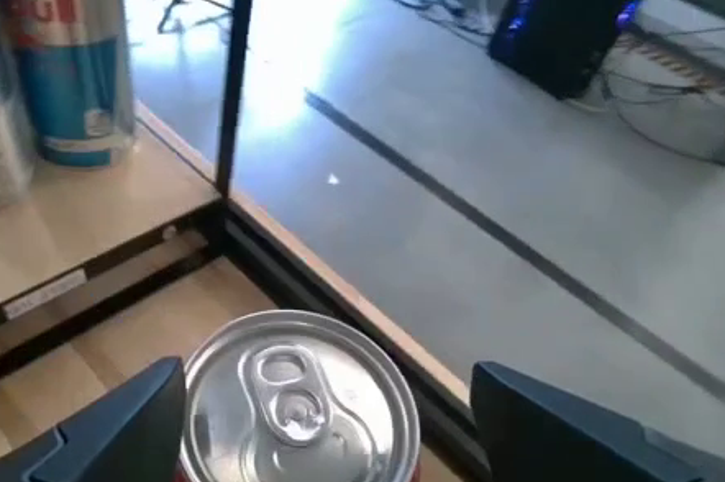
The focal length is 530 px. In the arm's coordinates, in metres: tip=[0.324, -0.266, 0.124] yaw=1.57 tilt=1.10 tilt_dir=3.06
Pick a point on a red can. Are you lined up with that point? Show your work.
Red can: pixel (297, 425)
Spot straight below the gripper: (330, 411)
Error right in the image ≈ -0.007 m
Error up in the image ≈ -0.004 m
Image right, in the arm's axes = (cos(yaw), sin(yaw)) = (cos(1.57), sin(1.57)) = (0.001, 1.000)
Image up, in the arm's axes = (-sin(yaw), cos(yaw)) = (-1.000, 0.001)
Move = error right × image right + error up × image up = -0.007 × (0.001, 1.000) + (-0.004) × (-1.000, 0.001) = (0.004, -0.007) m
Goal = tip + move = (0.324, -0.266) + (0.004, -0.007) = (0.328, -0.273) m
Distance to move = √(0.004² + (-0.007)²) = 0.008 m
Lined up (within 0.02 m)? 0.008 < 0.02, so yes
